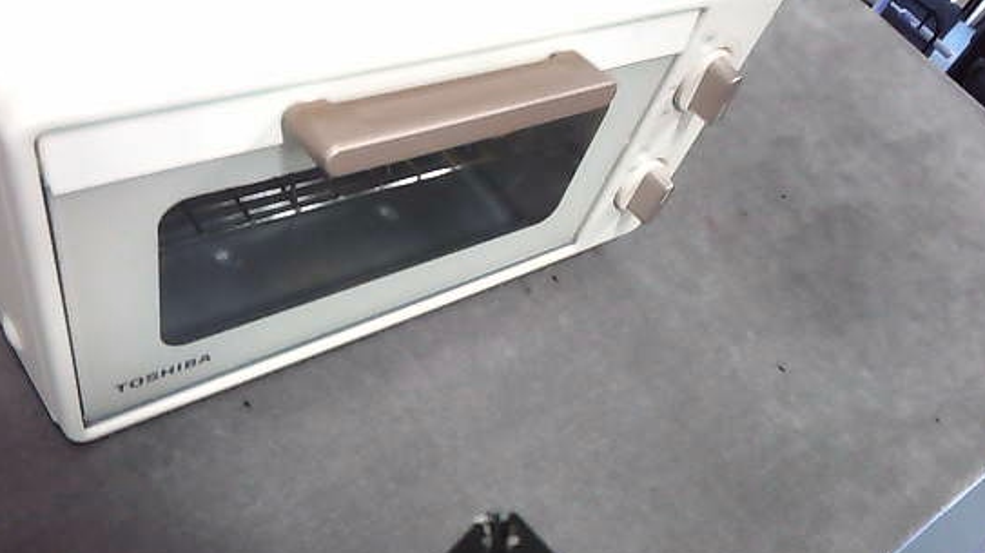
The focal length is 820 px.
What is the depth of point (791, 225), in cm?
64.5
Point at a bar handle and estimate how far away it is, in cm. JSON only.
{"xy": [360, 135], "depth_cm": 26.5}
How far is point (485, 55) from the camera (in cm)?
30.7
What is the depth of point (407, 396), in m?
0.450
